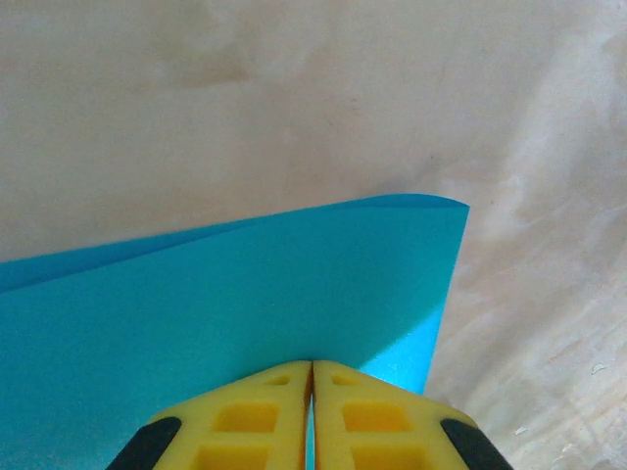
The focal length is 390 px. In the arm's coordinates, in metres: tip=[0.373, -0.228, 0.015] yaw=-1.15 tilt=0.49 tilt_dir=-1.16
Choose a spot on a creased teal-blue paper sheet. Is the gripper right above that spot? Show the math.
Creased teal-blue paper sheet: at (122, 330)
Spot straight below the gripper: (309, 378)
Error right in the picture ~ -0.037 m
Error up in the picture ~ 0.028 m
Picture right, in the arm's axes = (cos(yaw), sin(yaw)) = (cos(-1.15), sin(-1.15)) = (0.408, -0.913)
Picture up, in the arm's axes = (-sin(yaw), cos(yaw)) = (0.913, 0.408)
Move = error right * picture right + error up * picture up = -0.037 * (0.408, -0.913) + 0.028 * (0.913, 0.408) = (0.010, 0.045) m
Goal = tip + move = (0.373, -0.228) + (0.010, 0.045) = (0.383, -0.183) m
Distance to move = sqrt(0.010**2 + 0.045**2) = 0.046 m
Lined up (within 0.02 m)? 0.046 >= 0.02, so no
